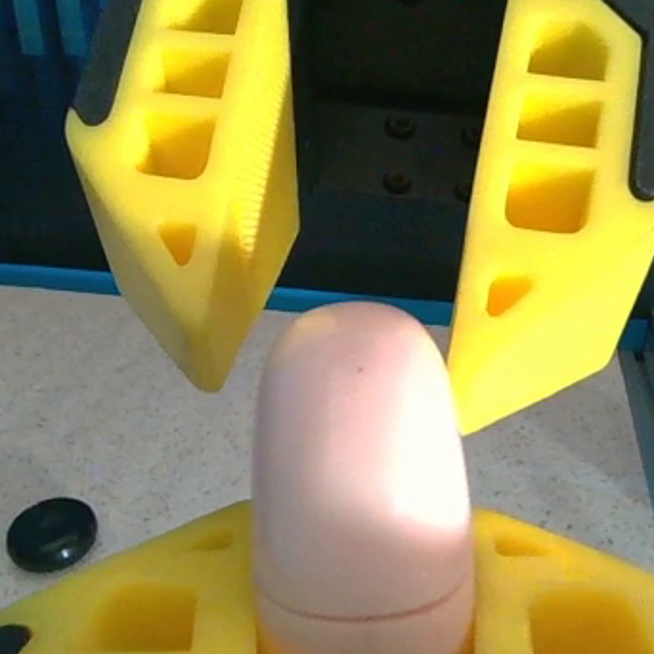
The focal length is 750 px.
The black round puck at (54, 532) measures 5 cm across.
The depth at the black round puck at (54, 532) is 41 cm.
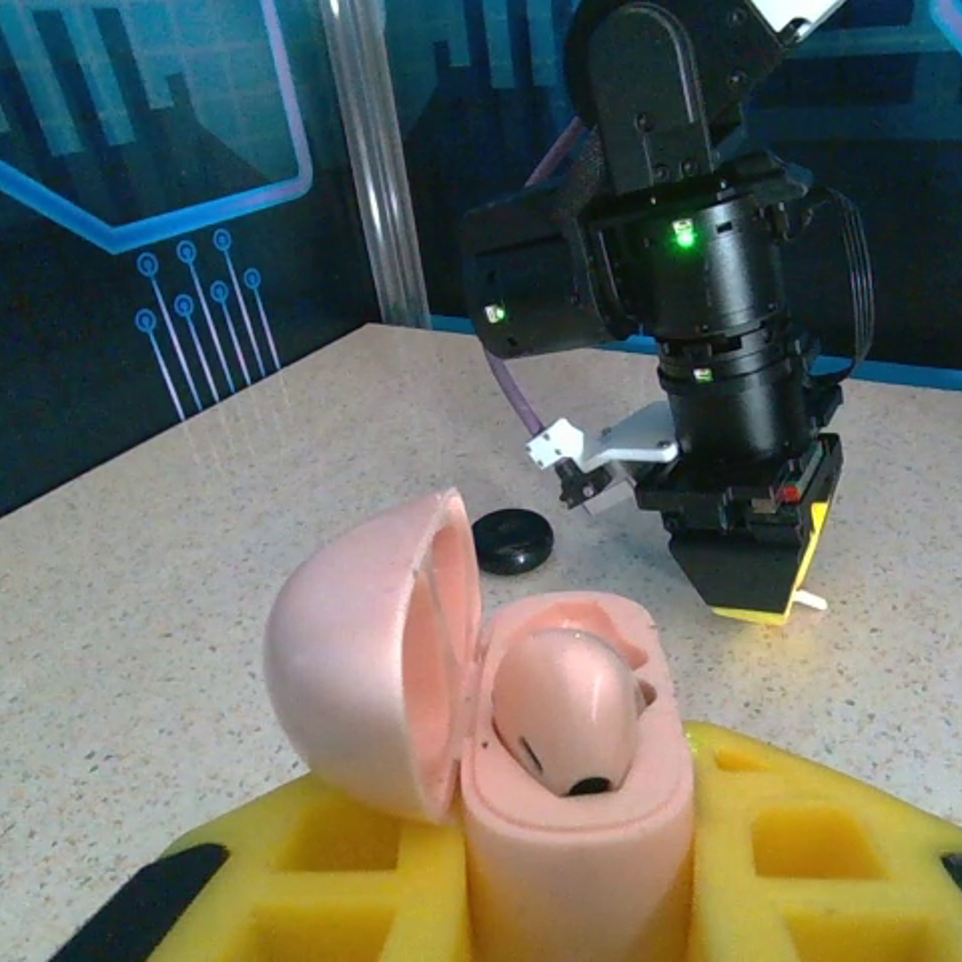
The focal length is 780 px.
The depth at the earbud at (568, 702) is 6 cm.
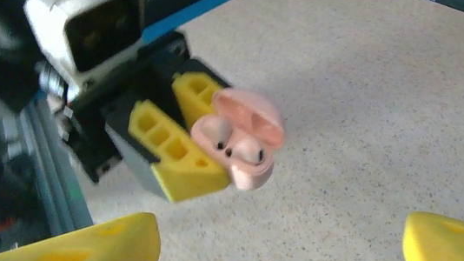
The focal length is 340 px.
The depth at the earbud at (216, 129) is 18 cm.
